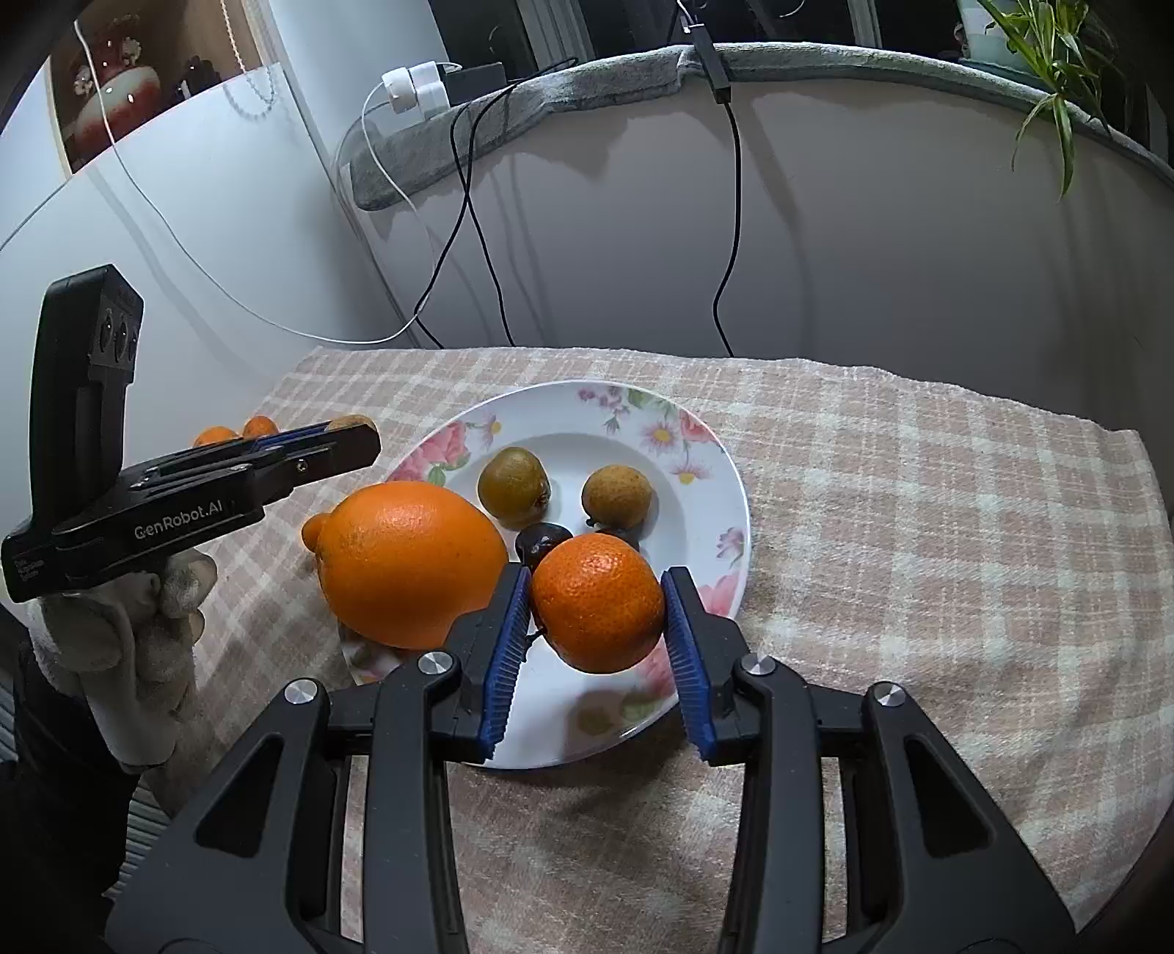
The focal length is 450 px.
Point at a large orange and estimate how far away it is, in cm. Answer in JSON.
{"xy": [409, 558], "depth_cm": 13.4}
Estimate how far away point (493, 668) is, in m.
0.079
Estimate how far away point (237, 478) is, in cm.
10.7
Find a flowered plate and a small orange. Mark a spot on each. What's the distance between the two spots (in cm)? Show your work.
Flowered plate: pixel (569, 713), depth ≈ 13.2 cm
Small orange: pixel (596, 594), depth ≈ 10.2 cm
Offset in the image plane ≈ 5.2 cm
Depth offset = 13.2 − 10.2 = 3.0 cm
Total distance = √(offset in the image plane² + depth offset²) = √(5.2² + 3.0²) = 6.0 cm
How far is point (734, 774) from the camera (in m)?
0.122
